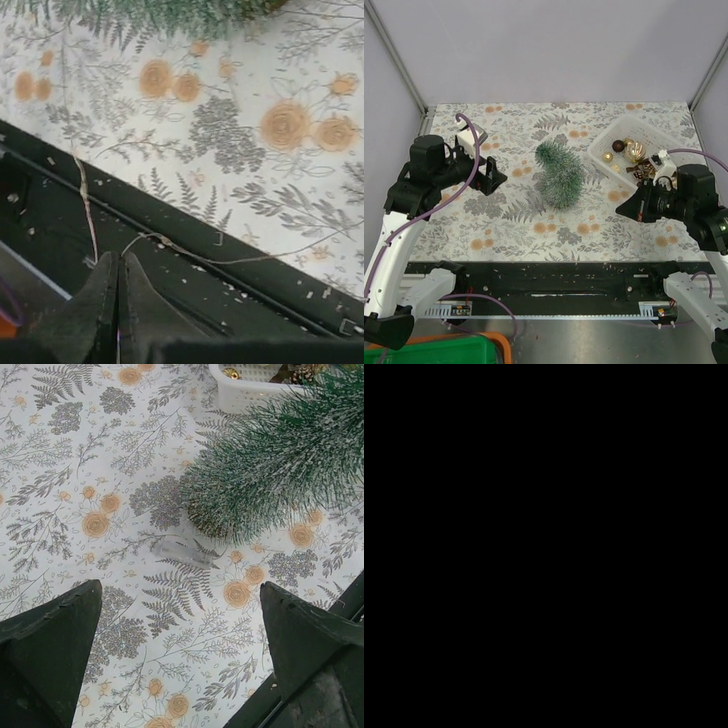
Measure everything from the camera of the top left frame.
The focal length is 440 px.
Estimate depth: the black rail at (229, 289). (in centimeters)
Maybe 41.7 cm.
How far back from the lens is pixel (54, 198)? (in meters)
Looks like 0.540 m.
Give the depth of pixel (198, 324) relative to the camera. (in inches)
17.1 in, roughly.
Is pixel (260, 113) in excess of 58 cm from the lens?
no
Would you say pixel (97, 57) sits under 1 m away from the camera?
yes
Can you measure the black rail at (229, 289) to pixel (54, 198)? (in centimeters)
About 25.3 cm, straight-line.
